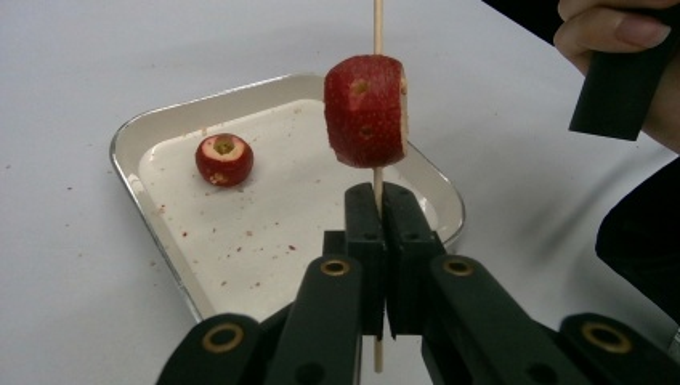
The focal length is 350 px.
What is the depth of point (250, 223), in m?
0.18
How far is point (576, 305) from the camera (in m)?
0.19
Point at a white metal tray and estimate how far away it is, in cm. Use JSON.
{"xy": [239, 236], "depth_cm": 17.3}
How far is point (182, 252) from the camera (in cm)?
16.1
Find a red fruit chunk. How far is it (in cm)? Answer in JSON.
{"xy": [225, 158], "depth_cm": 17.8}
